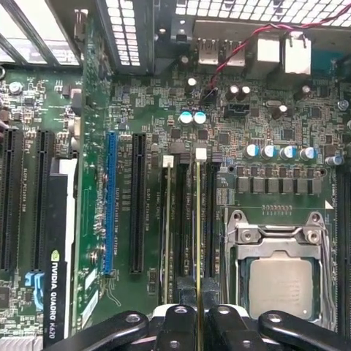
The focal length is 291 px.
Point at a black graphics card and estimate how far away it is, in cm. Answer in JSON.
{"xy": [55, 242], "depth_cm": 12.2}
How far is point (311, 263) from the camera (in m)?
0.197
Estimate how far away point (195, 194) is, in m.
0.189
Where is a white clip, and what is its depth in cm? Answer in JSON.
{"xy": [200, 153], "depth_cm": 18.0}
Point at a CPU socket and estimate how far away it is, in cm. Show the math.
Pixel: (281, 281)
Endpoints: (225, 267), (326, 270)
Size in the image = √((326 - 225)² + (270 - 267)²) = 101 px
Actual size ≈ 7.0 cm
Depth = focal length · actual size / size in the image = 291 · 7.0 / 101 = 20.2 cm
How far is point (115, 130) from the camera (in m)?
0.196
